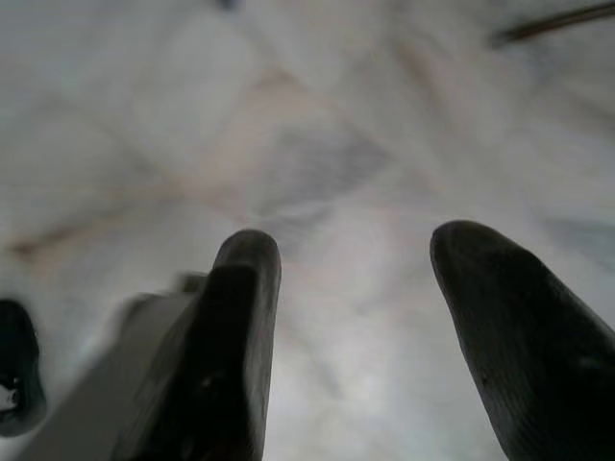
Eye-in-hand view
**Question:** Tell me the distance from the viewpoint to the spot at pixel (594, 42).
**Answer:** 77.3 cm.

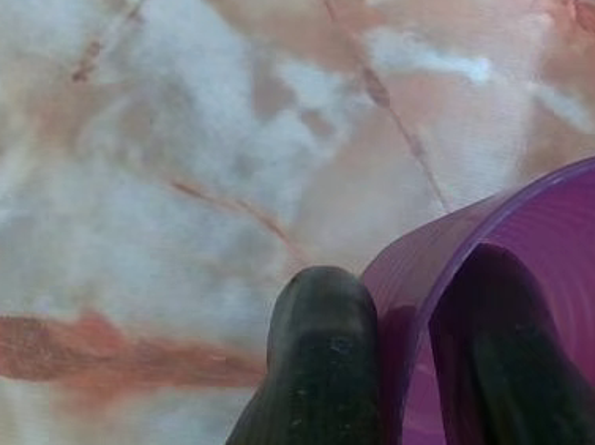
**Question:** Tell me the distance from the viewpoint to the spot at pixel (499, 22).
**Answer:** 19.6 cm.

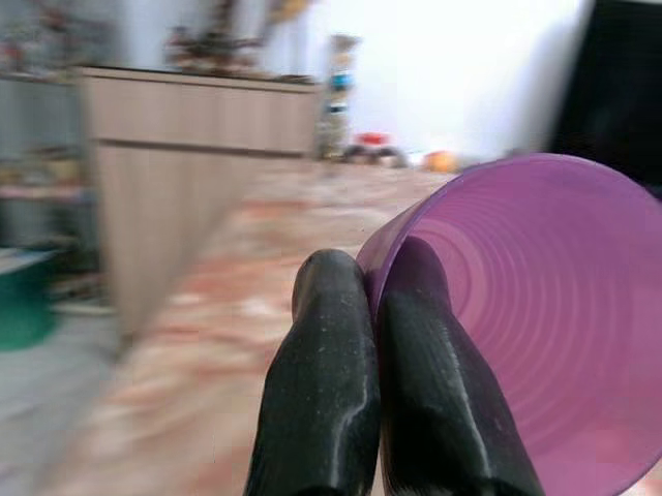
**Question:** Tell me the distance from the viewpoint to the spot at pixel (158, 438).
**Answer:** 24.6 cm.

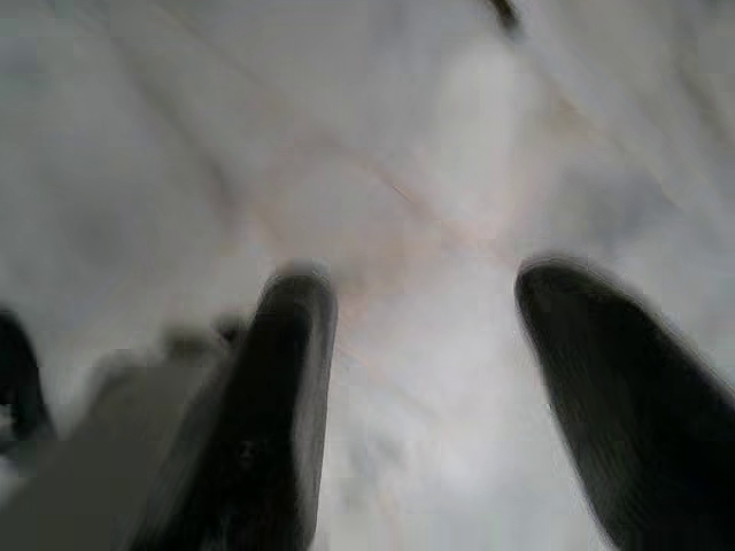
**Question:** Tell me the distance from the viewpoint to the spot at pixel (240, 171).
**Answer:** 62.2 cm.

